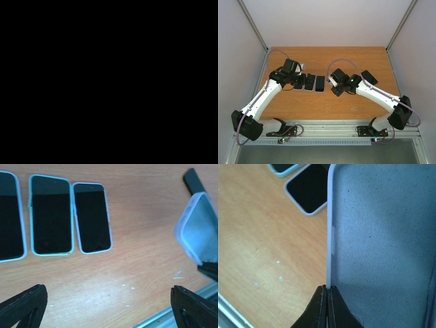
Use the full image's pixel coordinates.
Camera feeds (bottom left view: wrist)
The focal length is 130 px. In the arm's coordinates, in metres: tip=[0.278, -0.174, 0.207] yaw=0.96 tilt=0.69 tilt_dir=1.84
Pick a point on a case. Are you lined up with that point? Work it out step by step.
Case: at (201, 229)
Spot straight below the gripper: (64, 266)
Gap right in the image ≈ 0.196 m
Gap up in the image ≈ 0.069 m
Image right, in the arm's axes = (cos(yaw), sin(yaw)) = (cos(0.96), sin(0.96)) = (0.574, 0.819)
Image up, in the arm's axes = (-sin(yaw), cos(yaw)) = (-0.819, 0.574)
Move = gap right × image right + gap up × image up = 0.196 × (0.574, 0.819) + 0.069 × (-0.819, 0.574) = (0.056, 0.200) m
New position = tip + move = (0.278, -0.174) + (0.056, 0.200) = (0.334, 0.026) m
Length of the move = √(0.056² + 0.200²) = 0.208 m
Lined up (within 0.02 m)? 0.208 ≥ 0.02, so no
